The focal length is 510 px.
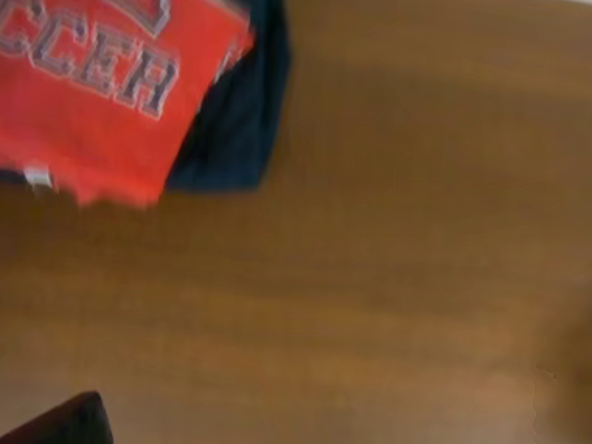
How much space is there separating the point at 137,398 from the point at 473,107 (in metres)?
0.468

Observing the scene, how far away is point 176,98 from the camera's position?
1.468 feet

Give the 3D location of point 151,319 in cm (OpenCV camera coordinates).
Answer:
(-13.7, 9.4, 50.2)

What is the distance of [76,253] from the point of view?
0.518 m

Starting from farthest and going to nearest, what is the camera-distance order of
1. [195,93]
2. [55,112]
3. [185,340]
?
[185,340]
[195,93]
[55,112]

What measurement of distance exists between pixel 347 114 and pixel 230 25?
160mm

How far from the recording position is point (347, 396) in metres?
0.485

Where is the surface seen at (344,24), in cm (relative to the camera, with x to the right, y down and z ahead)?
(5.8, -23.2, 59.5)

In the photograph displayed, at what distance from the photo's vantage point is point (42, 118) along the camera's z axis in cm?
41.5

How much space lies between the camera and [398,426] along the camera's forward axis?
1.566ft

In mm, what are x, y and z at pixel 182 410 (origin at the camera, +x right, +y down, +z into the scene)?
(-105, 176, 481)

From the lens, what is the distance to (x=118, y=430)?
18.73 inches

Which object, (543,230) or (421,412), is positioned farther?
(543,230)

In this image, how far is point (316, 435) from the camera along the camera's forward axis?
47.5 cm

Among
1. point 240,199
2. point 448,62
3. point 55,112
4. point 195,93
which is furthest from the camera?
point 448,62

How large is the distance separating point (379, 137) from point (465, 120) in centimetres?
10.4

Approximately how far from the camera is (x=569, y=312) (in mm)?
508

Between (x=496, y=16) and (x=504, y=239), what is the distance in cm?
28.5

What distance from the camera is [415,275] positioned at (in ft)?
1.695

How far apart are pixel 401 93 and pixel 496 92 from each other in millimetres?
115

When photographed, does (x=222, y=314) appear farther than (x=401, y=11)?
No

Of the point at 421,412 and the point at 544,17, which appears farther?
the point at 544,17

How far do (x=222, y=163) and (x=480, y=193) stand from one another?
0.913 ft
